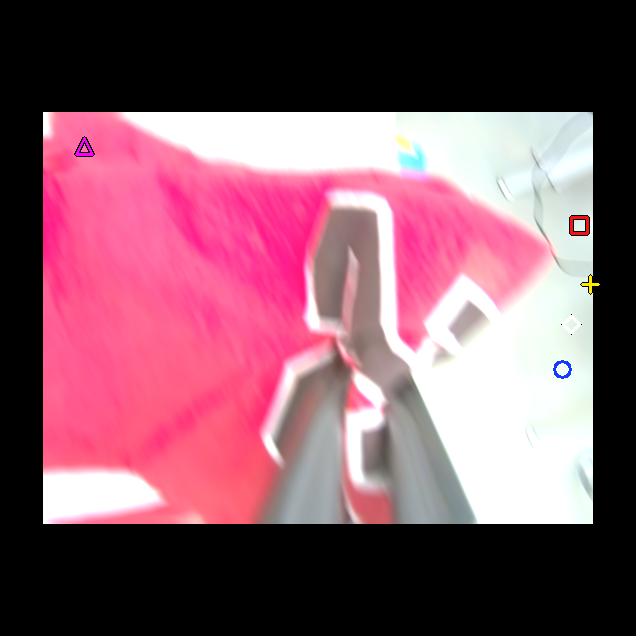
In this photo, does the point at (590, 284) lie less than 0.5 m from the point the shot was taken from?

No.

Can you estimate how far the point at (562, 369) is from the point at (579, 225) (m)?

0.509 m.

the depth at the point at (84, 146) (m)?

0.141 m.

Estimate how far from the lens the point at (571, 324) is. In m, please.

0.947 m.

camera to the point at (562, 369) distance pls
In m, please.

0.943 m.

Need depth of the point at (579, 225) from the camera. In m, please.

0.982 m.

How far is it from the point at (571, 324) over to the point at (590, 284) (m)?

0.180 m.

